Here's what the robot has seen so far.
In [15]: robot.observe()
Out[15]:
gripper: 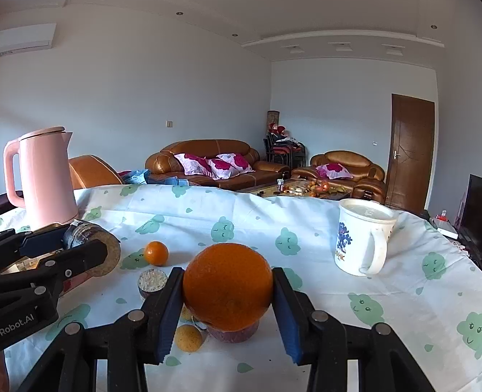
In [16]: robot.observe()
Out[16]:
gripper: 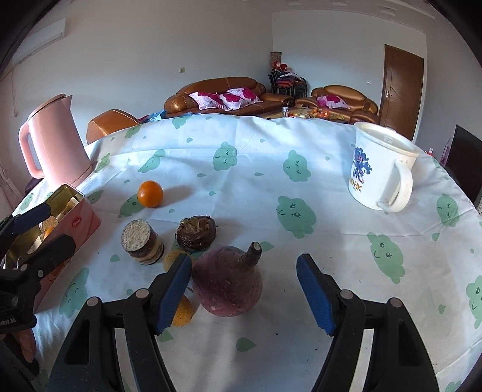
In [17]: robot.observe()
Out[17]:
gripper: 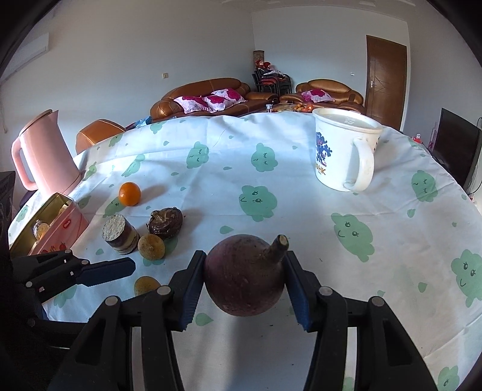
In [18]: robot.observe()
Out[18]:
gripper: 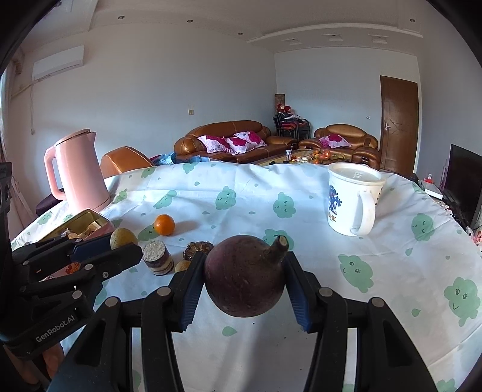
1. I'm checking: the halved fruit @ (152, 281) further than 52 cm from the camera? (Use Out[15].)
nope
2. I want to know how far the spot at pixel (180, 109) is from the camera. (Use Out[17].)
roughly 211.1 cm
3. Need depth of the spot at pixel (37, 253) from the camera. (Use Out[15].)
roughly 11.5 cm
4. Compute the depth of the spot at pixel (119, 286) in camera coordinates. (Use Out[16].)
roughly 13.8 cm
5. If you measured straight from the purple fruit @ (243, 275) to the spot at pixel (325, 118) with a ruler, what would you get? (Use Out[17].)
roughly 19.0 cm
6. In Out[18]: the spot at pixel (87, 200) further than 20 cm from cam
yep
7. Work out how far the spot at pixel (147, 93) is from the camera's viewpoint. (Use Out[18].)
roughly 202.8 cm
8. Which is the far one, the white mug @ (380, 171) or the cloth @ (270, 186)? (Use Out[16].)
the cloth
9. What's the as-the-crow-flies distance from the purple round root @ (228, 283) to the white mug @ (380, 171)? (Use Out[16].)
roughly 20.2 cm
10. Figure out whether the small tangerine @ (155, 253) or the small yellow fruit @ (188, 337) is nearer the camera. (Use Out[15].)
the small yellow fruit
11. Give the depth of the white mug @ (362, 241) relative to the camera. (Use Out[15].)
roughly 27.1 cm
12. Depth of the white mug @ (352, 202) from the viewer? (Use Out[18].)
roughly 22.7 cm
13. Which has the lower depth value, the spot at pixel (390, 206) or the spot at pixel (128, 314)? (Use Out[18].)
the spot at pixel (128, 314)
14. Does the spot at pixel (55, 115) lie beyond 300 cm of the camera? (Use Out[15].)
nope
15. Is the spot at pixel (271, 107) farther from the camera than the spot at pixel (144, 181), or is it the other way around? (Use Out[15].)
the spot at pixel (271, 107)
